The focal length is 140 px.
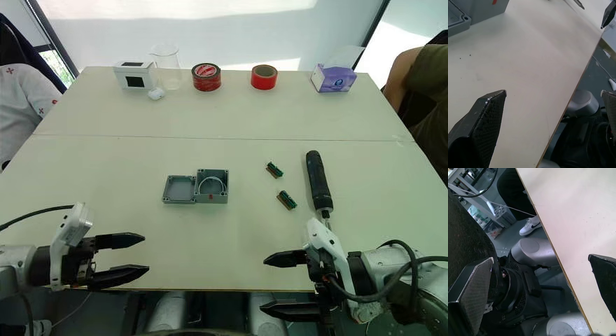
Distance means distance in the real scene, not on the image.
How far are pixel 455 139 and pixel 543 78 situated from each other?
0.172m

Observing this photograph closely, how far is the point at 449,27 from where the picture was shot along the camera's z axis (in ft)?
0.585

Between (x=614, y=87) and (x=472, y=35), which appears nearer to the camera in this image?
(x=472, y=35)

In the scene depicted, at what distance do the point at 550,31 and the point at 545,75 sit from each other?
11.7 cm

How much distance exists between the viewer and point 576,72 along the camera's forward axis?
0.863ft

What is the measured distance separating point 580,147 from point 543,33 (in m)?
0.259

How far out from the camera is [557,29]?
12.12 inches

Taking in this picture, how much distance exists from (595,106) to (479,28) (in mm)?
358

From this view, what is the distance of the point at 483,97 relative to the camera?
0.080m

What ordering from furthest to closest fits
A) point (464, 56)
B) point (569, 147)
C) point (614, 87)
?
point (614, 87)
point (569, 147)
point (464, 56)

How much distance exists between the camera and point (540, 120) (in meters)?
0.180

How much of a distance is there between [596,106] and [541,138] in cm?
29.6

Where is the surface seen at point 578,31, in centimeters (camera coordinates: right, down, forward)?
(11.7, -13.2, 34.9)

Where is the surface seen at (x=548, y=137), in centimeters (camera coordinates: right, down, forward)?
(2.0, 6.7, 17.4)

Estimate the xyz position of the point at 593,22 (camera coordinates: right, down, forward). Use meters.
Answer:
(0.190, -0.189, 0.423)

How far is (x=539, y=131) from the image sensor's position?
173mm

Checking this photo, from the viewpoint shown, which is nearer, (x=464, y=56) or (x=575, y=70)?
(x=464, y=56)

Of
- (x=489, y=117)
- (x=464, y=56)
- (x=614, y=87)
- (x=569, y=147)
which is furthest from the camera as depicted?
(x=614, y=87)

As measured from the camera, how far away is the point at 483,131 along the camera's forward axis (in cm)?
6.7

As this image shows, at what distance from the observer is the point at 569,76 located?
0.248m

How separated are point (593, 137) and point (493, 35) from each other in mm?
292

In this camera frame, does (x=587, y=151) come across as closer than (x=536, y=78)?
No

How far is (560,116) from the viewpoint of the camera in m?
0.197
